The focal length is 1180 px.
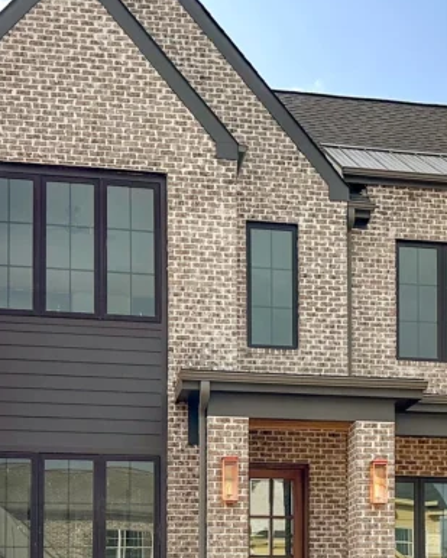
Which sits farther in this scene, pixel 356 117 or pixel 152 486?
pixel 356 117

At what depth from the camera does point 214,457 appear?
14048 mm

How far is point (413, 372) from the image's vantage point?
55.7 feet

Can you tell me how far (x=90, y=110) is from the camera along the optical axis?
1555cm

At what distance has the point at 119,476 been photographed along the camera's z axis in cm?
1478

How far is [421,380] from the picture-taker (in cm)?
1439

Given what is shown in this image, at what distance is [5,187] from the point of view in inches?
600

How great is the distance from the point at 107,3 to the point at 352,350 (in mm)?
5718

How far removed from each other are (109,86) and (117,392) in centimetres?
397

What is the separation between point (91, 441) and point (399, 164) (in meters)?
6.62

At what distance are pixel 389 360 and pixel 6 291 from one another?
18.2ft

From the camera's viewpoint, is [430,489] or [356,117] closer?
[430,489]

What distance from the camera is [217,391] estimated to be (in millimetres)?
14157

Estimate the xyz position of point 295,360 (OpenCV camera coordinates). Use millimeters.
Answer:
(984, 1110, 16087)

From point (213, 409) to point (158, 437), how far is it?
3.85 feet

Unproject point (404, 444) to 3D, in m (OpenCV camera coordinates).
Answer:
(2.61, 2.38, 16.88)

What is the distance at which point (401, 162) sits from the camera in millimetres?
18187

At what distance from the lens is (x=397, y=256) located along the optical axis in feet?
56.9

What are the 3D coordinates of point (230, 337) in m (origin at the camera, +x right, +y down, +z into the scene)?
(0.09, 0.76, 15.41)

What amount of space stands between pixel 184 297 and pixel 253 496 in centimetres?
299

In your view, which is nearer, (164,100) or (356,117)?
(164,100)
